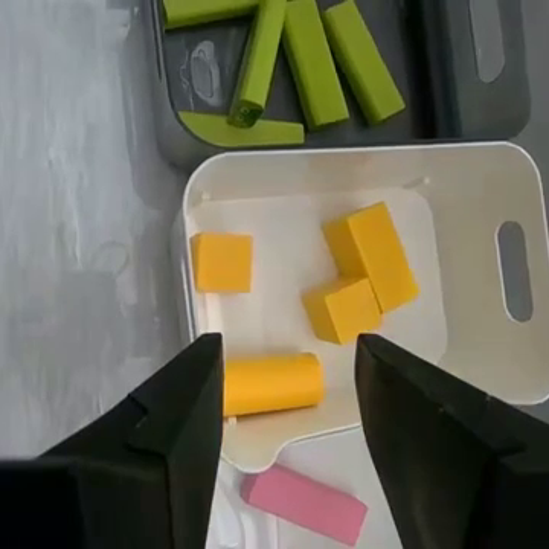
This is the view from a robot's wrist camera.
Rejecting the object shown higher in the frame, which of the yellow cylinder at (272, 383) or the pink bar would be chosen?
A) the yellow cylinder
B) the pink bar
Answer: B)
A scanner reads this picture one horizontal line at a time, beginning with the top line. Which of the yellow cylinder at (272, 383) or the pink bar does it reach first?
A) the yellow cylinder
B) the pink bar
Answer: A)
Which way should I slide the picture under the crop box to centre the white bin at (513, 357), right or left?
A) left
B) right
Answer: A)
